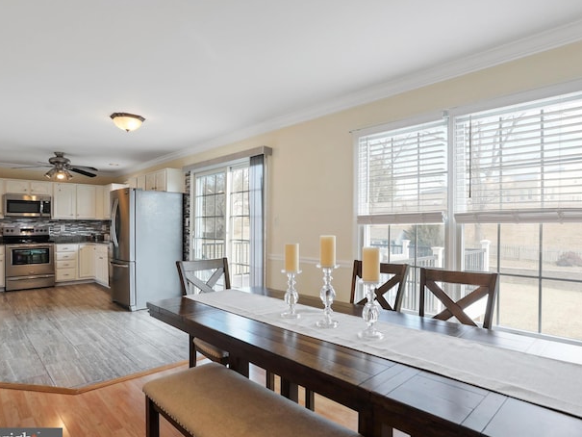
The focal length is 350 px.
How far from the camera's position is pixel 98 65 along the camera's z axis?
2.69 m

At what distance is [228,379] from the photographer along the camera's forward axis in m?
1.65

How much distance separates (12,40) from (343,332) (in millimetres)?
2757

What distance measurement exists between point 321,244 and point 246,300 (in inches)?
28.1

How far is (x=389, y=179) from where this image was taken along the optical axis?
3.01m

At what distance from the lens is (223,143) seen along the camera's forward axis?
4.86 m

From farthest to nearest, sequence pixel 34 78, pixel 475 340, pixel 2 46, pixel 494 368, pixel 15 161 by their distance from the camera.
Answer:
pixel 15 161 > pixel 34 78 > pixel 2 46 > pixel 475 340 > pixel 494 368

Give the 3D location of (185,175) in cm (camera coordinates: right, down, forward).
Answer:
(-173, -70, 581)

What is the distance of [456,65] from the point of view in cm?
257

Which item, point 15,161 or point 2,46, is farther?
point 15,161

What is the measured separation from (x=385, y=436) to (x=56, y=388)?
2.41 metres

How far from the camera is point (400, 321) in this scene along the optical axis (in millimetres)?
1722

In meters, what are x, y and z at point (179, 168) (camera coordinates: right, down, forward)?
(-1.83, -0.81, 5.81)

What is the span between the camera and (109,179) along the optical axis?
826 cm

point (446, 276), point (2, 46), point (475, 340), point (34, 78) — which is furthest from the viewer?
point (34, 78)

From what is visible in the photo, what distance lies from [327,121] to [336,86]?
48 centimetres

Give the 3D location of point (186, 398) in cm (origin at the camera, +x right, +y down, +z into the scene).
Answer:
(-45, 76, 150)

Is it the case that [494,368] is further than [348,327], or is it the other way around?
[348,327]

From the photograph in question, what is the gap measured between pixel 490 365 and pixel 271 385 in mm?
1451

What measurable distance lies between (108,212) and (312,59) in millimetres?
6922

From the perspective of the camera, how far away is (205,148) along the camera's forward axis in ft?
17.2

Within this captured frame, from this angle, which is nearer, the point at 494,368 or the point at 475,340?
the point at 494,368

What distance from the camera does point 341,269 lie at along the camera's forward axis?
3.32m
